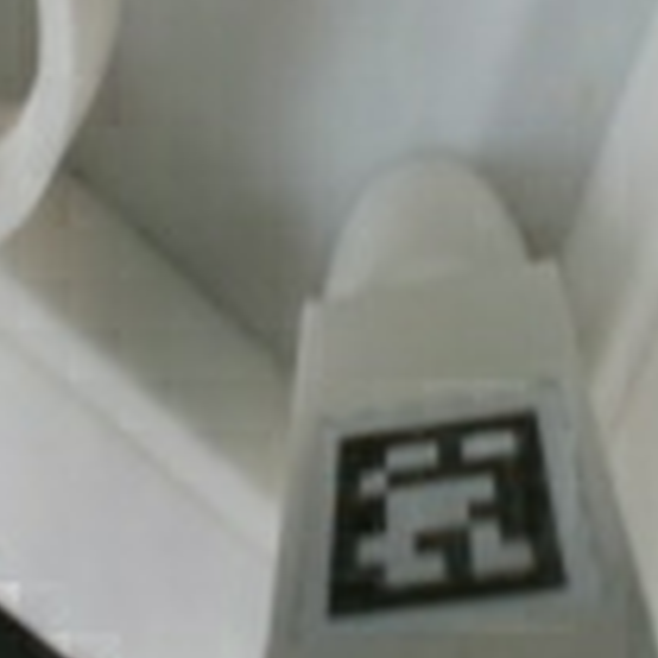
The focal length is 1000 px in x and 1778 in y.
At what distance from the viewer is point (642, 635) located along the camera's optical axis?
0.252 ft

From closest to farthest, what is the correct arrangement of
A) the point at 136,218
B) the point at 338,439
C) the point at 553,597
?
the point at 553,597
the point at 338,439
the point at 136,218

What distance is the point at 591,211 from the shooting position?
141mm

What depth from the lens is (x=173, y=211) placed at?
15.0 centimetres

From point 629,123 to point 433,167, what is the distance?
0.027 meters

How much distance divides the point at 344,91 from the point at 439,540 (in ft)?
0.211

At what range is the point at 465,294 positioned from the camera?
0.119 m

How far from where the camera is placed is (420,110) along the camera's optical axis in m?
0.145

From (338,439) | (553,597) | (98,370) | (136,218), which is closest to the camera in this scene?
(553,597)

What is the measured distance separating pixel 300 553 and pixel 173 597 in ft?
0.162

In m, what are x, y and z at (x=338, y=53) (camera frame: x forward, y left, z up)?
(0.143, -0.001, 0.022)

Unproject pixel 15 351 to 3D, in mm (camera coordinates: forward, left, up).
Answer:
(130, 41, -2)

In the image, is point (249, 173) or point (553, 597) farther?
point (249, 173)

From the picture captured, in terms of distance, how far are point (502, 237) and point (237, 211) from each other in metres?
0.040

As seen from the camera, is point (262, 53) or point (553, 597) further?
point (262, 53)

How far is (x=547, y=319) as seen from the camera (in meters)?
0.113

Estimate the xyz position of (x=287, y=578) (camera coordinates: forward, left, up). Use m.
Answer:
(0.088, 0.004, -0.012)

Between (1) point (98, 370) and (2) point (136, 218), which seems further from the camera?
(2) point (136, 218)

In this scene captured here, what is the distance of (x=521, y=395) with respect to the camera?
0.103m

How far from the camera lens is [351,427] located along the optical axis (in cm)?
10.3

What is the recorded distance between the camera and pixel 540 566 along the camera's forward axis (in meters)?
0.084

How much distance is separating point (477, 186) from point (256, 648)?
0.048 metres
